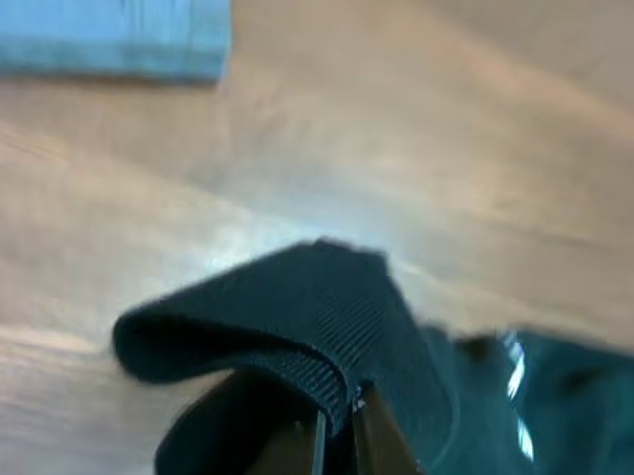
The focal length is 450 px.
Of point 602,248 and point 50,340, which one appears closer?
point 50,340

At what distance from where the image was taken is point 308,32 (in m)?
0.547

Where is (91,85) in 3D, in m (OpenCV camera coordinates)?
(-0.220, -0.148, 0.452)

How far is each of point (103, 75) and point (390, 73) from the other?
0.328 m

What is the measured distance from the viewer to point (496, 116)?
1.976 ft

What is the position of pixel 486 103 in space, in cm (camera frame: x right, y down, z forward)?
(23.2, -18.2, 60.4)

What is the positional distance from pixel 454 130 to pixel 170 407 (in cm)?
45.2

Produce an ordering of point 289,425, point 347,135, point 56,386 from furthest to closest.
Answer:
1. point 347,135
2. point 56,386
3. point 289,425

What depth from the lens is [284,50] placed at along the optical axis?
531mm

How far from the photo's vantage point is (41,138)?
0.425 metres

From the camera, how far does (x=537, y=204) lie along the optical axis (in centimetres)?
58.0

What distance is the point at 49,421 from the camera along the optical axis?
36.7 centimetres

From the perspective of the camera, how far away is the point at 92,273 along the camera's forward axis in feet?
1.330

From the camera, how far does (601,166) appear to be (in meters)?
0.638

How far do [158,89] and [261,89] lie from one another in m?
0.107

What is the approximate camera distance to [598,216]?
60.8 cm

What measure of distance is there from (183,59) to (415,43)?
1.033 ft

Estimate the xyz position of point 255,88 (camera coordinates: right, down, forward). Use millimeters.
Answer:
(-67, -165, 505)

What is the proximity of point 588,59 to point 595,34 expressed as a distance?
0.046 m

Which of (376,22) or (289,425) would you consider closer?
(289,425)

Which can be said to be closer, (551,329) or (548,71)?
(551,329)

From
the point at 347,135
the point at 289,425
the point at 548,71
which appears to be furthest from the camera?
the point at 548,71

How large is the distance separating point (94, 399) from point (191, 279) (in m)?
0.125
